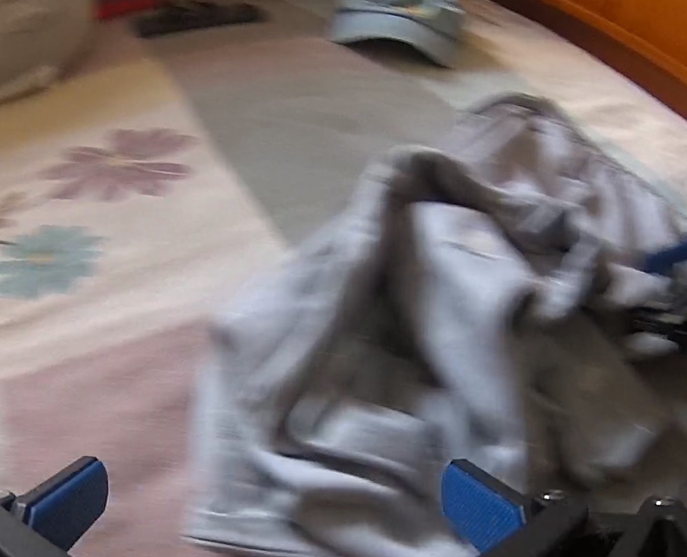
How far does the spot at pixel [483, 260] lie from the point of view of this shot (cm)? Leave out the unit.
21
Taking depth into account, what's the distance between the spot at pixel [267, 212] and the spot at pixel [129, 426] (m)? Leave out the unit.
0.16
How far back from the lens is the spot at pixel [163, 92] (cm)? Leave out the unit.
43
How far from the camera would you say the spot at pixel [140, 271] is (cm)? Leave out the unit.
27
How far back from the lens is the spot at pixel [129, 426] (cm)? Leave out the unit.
20
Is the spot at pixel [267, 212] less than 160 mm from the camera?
No
